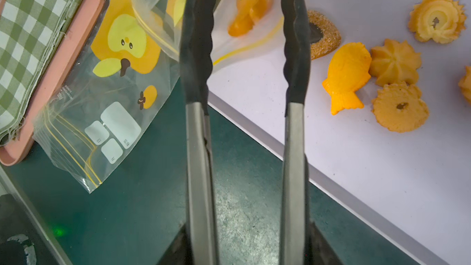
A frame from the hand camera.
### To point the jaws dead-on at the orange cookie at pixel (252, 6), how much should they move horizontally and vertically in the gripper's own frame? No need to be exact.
0cm right; 6cm up.

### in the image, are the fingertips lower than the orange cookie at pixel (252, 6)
Yes.

